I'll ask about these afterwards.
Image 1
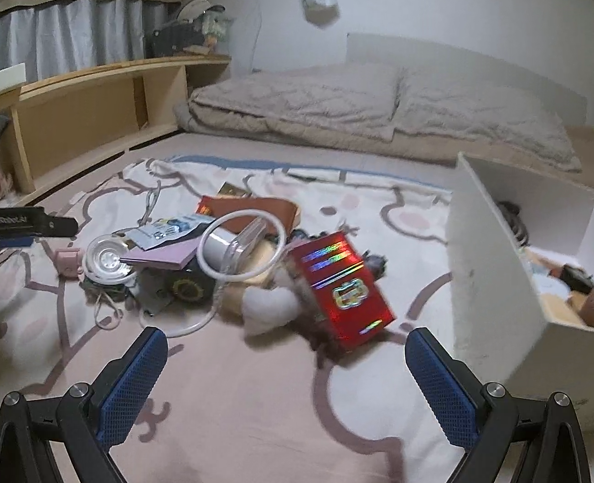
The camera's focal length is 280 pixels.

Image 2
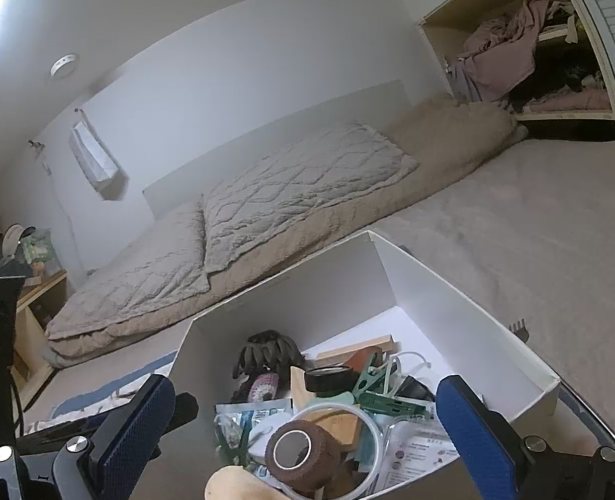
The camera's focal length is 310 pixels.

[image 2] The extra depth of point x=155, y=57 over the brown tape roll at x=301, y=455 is 81 cm.
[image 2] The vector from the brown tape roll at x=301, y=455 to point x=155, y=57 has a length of 136 cm.
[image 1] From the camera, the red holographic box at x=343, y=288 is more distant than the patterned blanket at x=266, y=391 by 3 cm.
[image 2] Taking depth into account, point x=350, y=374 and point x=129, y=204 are 117 cm apart.
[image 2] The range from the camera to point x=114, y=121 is 101 cm.
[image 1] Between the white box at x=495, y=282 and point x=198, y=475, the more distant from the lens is the white box at x=495, y=282.
